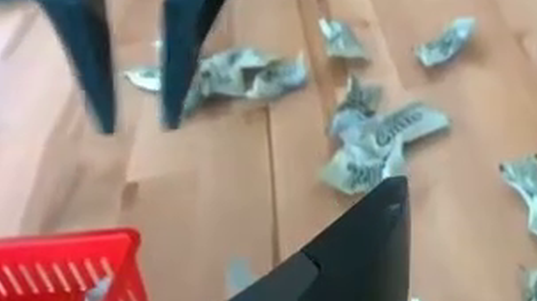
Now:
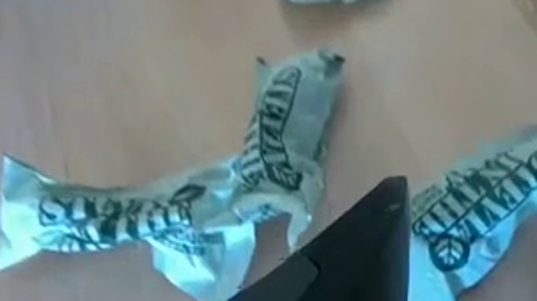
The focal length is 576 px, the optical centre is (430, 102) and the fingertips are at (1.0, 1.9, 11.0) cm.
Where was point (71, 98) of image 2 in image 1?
[424, 274]
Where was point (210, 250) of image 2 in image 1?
out of view
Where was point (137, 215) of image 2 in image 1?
out of view
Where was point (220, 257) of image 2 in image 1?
out of view
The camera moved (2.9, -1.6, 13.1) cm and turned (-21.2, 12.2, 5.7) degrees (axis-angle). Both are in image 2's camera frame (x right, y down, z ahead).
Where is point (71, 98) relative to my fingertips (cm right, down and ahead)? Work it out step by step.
In image 1: (424, 274)
Lens distortion: small
Without the rotation = (424, 274) rotated by (21.2, -12.2, -5.7) degrees = (307, 63)
Shift in x = 307 - 71 = 236 px
Pixels from centre = 307 - 430 = -123 px
Depth = (focal length * move right - pixels from centre * move ahead) / shift = (576 * 2.9 - (-123) * 13.1) / 236 = (1670.4 - (-1611.3)) / 236 = 3281.7 / 236 = 13.9 cm
Right of the camera = (x - centre x) * depth / focal length = (71 - 430) * 13.9 / 576 = -8.7 cm
Down from the camera = (y - centre y) * depth / focal length = (98 - 102) * 13.9 / 576 = -0.1 cm
From the fingertips = (right, down, depth) - fingertips = (-8.7, -0.1, 13.9) - (1.0, 1.9, 11.0) = (-9.7, -2.0, 2.9) cm
Between the fingers? no
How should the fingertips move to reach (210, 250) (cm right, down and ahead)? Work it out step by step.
In image 1: out of view, so can't triangulate
Estimated depth ≈ 11.3 cm
Right of the camera = (x - centre x) * depth / focal length = (210 - 430) * 11.3 / 576 = -4.3 cm
Down from the camera = (y - centre y) * depth / focal length = (250 - 102) * 11.3 / 576 = 2.9 cm
From the fingertips = (right, down, depth) - fingertips = (-4.3, 2.9, 11.3) - (1.0, 1.9, 11.0) = (-5.3, 1.0, 0.3) cm
Between the fingers? no
